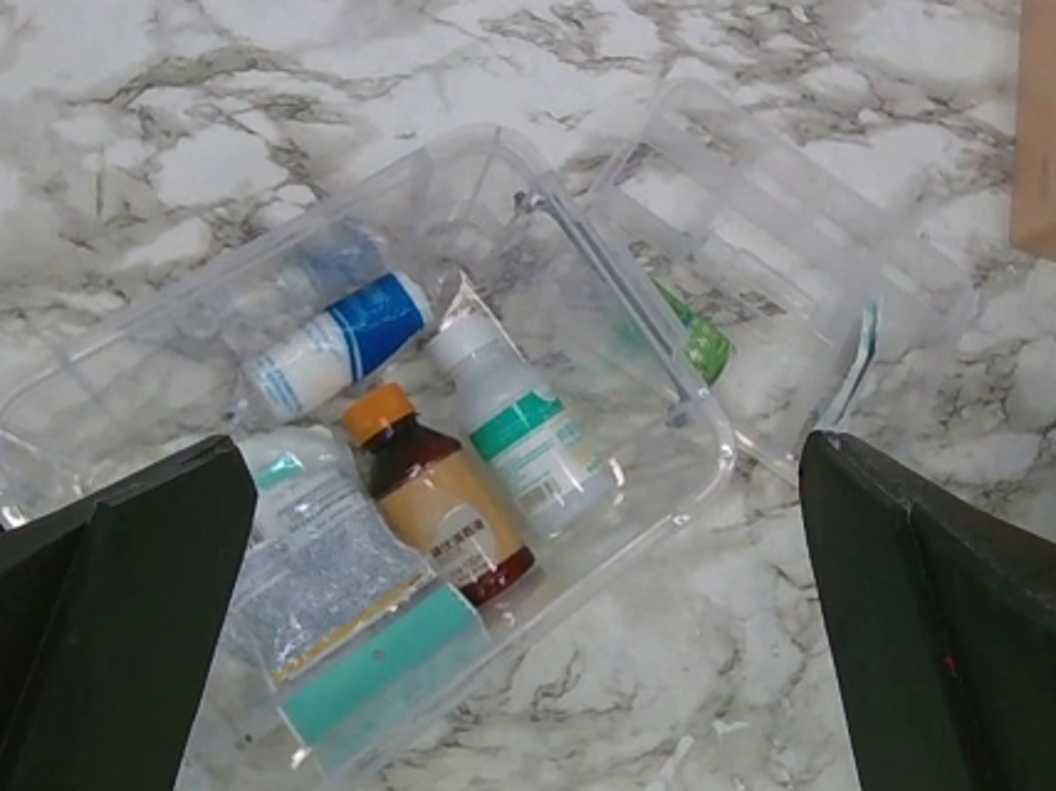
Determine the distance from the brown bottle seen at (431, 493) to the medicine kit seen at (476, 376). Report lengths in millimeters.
55mm
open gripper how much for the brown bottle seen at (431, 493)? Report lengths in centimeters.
4cm
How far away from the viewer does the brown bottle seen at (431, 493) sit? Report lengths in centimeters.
40cm
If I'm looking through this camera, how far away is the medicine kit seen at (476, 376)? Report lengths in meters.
0.42m
